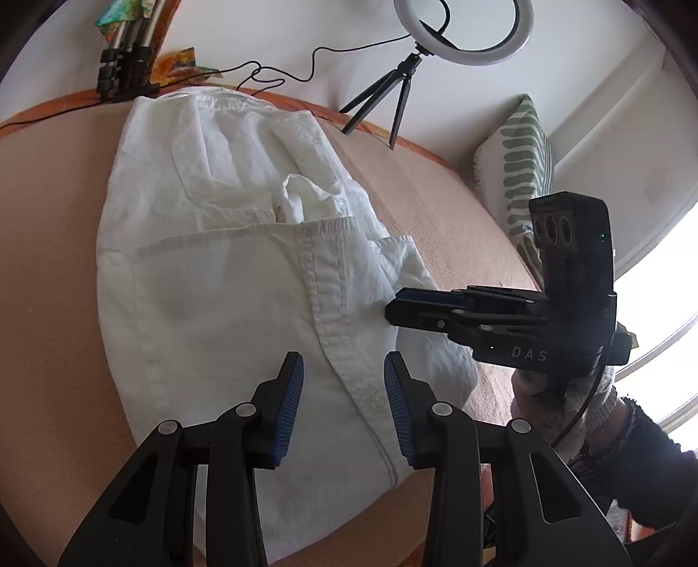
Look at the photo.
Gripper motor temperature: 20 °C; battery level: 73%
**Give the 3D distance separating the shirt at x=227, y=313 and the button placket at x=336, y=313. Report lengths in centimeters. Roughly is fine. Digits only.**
6

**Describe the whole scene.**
A garment is spread out on a soft, padded-looking surface, with a black gripper's jaws in the foreground. On the right, a gloved hand holds a second black gripper device close to the garment. A ring-shaped light on a stand, some cables and a cushion are in the background against a pale wall.

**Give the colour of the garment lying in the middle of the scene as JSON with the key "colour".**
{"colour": "white"}

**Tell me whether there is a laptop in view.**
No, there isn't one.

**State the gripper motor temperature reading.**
The gripper motor temperature is 20 °C.

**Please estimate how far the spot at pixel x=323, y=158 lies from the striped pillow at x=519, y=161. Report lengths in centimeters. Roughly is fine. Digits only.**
77

